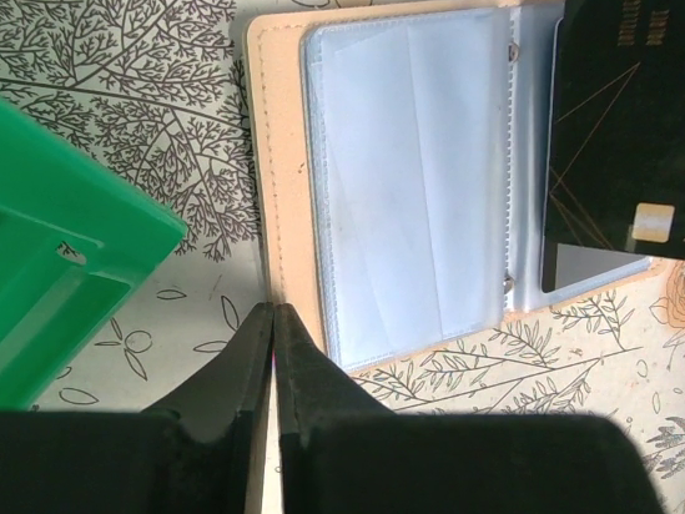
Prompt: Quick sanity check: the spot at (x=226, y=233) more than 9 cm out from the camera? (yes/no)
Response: Yes

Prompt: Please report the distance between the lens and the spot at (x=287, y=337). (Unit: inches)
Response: 4

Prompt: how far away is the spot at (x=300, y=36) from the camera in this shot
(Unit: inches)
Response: 5

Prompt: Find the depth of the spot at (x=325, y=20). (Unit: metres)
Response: 0.13

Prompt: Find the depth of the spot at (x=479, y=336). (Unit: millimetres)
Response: 192

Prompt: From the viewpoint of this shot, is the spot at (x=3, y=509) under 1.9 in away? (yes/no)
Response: Yes

